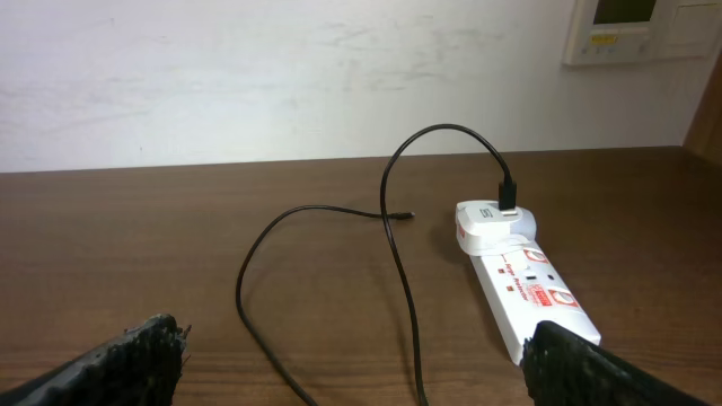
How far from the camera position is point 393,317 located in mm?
323

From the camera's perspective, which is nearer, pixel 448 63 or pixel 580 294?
pixel 580 294

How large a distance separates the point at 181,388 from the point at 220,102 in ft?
1.47

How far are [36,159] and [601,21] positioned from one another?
93.4 centimetres

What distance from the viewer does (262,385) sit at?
0.888ft

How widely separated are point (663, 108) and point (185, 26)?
0.77 meters

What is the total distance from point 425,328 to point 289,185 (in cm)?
32.3

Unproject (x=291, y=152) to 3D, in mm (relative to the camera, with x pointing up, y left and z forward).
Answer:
(85, 115, 635)

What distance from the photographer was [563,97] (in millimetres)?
590

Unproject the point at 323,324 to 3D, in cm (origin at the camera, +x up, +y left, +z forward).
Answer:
(-10.7, 3.0, 31.9)

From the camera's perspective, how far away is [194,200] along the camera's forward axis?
53.0 centimetres

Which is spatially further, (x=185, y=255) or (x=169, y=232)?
(x=169, y=232)

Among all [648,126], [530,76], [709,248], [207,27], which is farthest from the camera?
[648,126]

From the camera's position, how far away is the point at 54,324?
0.33 meters

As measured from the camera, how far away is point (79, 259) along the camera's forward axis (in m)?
0.41

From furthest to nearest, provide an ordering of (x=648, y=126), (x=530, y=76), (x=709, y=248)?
(x=648, y=126) → (x=530, y=76) → (x=709, y=248)

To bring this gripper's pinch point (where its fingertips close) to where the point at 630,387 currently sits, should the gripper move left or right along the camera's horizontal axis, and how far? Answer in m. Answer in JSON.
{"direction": "right", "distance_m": 0.047}

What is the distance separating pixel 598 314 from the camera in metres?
0.32

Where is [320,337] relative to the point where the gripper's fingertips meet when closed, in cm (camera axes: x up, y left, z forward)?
(-7.9, 3.1, 21.2)

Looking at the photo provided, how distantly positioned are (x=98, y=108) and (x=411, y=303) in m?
0.59

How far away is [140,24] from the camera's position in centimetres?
53.1

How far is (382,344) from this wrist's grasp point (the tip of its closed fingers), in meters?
0.22

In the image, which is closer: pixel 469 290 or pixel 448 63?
pixel 469 290

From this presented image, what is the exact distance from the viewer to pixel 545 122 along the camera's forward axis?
24.05 inches

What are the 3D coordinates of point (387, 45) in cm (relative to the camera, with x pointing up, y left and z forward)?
(23.6, -4.5, 55.1)

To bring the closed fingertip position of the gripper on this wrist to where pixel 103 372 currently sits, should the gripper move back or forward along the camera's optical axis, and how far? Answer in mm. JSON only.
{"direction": "back", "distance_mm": 28}

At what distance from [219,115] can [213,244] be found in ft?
0.86
